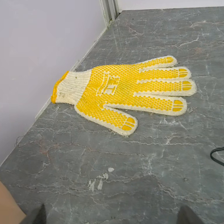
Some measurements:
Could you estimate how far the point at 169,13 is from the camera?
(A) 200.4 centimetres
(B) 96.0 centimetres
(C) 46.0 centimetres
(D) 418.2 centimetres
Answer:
C
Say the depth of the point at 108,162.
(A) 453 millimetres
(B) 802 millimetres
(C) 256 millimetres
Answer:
C
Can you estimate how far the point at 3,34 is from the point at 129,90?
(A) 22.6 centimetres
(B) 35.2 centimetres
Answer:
A
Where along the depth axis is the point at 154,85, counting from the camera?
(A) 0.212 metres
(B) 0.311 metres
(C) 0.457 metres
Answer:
B
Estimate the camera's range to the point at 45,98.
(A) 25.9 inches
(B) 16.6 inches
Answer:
B
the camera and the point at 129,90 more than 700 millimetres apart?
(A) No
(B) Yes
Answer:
A
